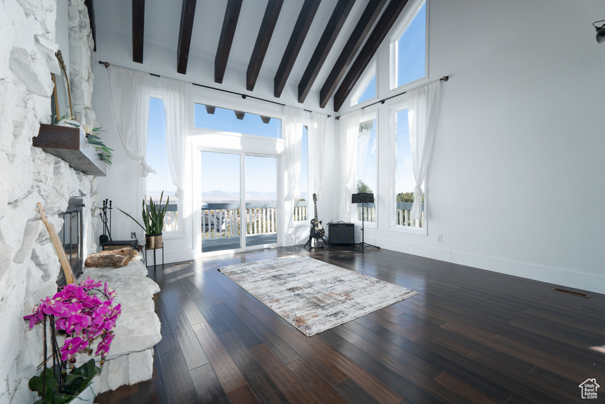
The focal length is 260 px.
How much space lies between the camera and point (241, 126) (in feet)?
16.8

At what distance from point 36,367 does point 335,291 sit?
2403 millimetres

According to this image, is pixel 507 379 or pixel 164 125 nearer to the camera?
pixel 507 379

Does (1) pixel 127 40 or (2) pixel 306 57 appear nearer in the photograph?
(1) pixel 127 40

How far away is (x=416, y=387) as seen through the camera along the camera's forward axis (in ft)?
4.94

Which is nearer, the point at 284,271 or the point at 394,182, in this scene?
the point at 284,271

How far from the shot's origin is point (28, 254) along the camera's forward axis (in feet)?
4.13

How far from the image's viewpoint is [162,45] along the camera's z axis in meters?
4.30

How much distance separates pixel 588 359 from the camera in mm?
1730

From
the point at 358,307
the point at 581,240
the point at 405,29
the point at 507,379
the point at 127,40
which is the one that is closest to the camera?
the point at 507,379

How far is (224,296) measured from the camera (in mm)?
2883

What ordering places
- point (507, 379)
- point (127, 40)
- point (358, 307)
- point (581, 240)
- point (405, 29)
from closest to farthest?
1. point (507, 379)
2. point (358, 307)
3. point (581, 240)
4. point (127, 40)
5. point (405, 29)

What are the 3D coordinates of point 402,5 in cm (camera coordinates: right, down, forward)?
(178, -352, 469)

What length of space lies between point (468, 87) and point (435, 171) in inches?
52.8

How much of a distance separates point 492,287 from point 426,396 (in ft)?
7.50

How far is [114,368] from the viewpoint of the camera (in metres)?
1.54

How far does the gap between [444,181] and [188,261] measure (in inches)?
176

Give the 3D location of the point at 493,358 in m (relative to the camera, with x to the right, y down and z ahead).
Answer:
(1.29, 1.05, 1.76)

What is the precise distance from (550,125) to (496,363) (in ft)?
10.1

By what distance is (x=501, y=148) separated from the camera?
3668 mm

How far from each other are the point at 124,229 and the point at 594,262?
6.05 meters

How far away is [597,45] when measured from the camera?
2912 millimetres

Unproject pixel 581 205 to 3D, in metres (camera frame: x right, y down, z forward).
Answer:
(3.23, 0.04, 3.03)
